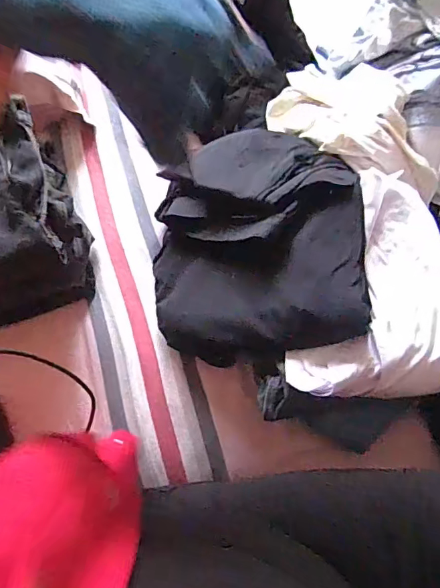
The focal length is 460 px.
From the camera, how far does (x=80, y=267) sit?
58.1cm

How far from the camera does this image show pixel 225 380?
59.3cm

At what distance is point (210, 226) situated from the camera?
1.933 ft

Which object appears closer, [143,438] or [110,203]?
[143,438]

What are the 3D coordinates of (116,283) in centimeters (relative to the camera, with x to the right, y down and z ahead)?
(-14.5, -1.5, 64.6)

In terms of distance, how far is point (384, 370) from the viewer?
490 mm

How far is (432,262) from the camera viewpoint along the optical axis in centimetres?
56.3

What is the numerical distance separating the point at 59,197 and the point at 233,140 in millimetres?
253

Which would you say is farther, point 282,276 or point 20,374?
point 20,374

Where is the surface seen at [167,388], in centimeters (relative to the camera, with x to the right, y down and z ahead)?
(-6.8, 12.2, 59.9)

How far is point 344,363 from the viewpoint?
494 millimetres

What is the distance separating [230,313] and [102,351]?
0.188 meters

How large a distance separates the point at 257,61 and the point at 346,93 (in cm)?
39.7

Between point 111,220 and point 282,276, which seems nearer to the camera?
point 282,276

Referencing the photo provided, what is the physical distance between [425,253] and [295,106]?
12.42 inches

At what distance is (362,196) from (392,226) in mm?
53

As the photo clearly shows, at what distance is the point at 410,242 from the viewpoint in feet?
1.864

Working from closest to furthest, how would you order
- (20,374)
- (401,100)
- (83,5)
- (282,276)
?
(83,5) → (282,276) → (20,374) → (401,100)

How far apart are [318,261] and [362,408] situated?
185mm

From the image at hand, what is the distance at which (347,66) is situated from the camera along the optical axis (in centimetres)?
76.1

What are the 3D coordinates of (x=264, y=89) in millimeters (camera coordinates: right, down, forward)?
(73, -335, 756)

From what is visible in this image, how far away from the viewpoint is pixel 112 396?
1.953ft

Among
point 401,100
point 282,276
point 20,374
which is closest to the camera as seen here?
point 282,276
